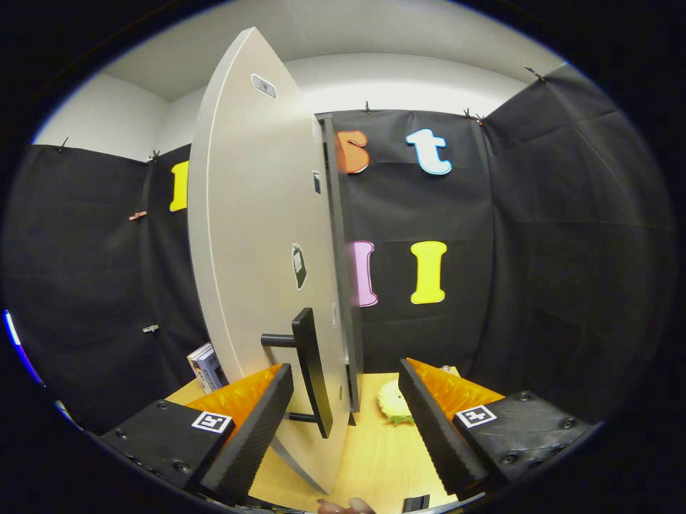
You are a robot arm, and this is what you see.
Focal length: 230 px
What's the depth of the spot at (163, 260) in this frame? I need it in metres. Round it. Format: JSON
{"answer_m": 0.88}
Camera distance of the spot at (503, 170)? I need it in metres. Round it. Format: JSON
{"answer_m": 0.71}
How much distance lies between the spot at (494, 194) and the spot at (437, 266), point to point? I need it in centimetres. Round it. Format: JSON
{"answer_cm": 42}
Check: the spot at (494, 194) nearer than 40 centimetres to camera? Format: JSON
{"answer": false}
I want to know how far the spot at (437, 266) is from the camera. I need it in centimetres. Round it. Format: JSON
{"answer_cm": 80}
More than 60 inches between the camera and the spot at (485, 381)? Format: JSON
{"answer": false}
